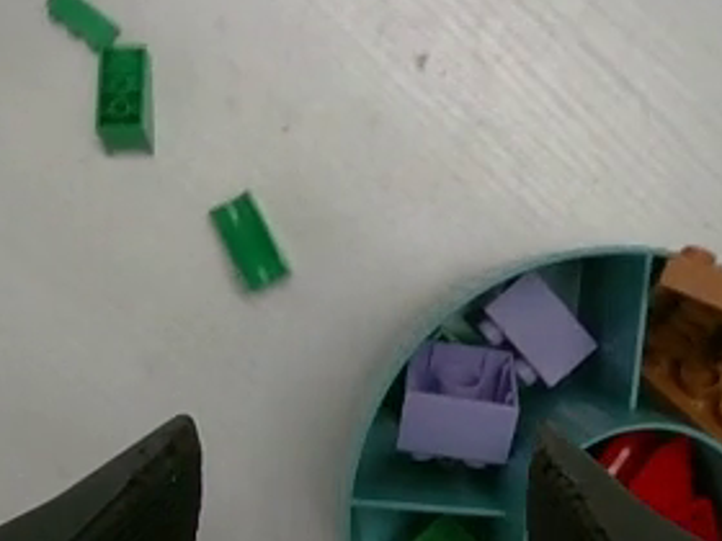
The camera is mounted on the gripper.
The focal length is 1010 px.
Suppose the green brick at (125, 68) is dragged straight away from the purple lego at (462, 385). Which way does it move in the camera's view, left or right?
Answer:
Left.
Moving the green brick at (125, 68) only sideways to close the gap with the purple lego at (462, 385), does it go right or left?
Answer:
Right.
